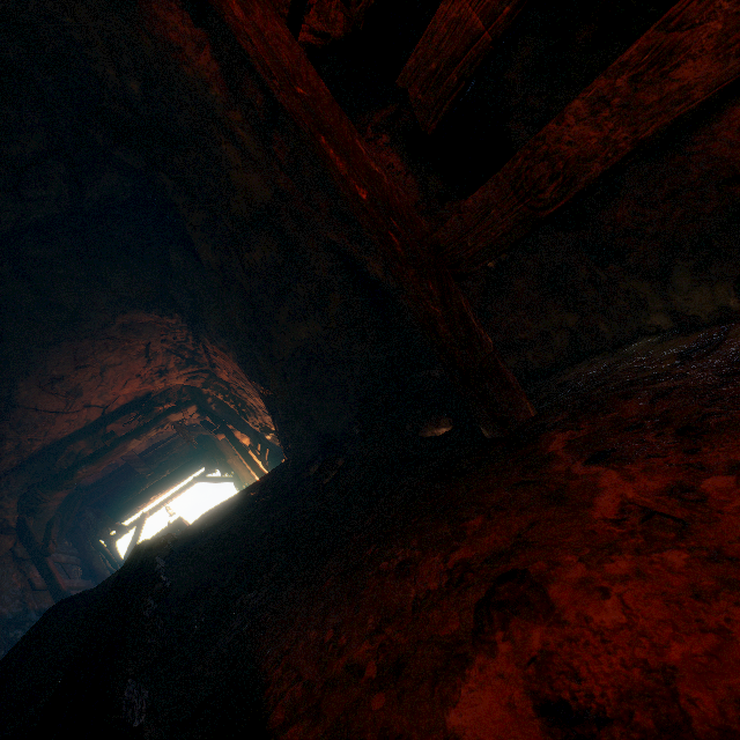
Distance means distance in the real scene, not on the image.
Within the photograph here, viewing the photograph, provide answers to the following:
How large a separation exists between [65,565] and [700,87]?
1228 centimetres

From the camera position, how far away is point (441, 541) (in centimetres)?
115

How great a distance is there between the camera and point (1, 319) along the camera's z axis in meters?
5.34

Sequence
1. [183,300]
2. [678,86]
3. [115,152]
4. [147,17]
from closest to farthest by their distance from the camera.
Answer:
[678,86] < [147,17] < [115,152] < [183,300]

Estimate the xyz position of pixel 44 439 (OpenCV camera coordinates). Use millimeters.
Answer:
(-6615, 1422, 7520)

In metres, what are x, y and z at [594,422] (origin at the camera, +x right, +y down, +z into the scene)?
(0.80, 0.19, 1.32)

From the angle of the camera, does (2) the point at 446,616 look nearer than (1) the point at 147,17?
Yes

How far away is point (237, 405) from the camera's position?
8352 mm

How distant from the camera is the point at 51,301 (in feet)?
18.5

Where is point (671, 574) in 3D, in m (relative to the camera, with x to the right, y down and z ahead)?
(0.57, 0.39, 0.70)

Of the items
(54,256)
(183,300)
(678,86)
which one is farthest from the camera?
(183,300)

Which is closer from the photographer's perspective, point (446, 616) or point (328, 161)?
point (446, 616)

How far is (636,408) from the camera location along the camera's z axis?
4.16 ft

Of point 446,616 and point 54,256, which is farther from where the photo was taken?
point 54,256

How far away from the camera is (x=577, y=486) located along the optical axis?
104 centimetres

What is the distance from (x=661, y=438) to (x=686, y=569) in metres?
0.44

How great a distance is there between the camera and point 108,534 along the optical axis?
10312 mm

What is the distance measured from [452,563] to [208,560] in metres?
2.66

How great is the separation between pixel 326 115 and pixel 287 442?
14.7 ft

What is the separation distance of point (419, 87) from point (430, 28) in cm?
17

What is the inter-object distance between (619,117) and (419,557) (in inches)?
54.8

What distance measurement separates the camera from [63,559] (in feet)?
28.0

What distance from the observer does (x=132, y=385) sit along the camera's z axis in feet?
26.3
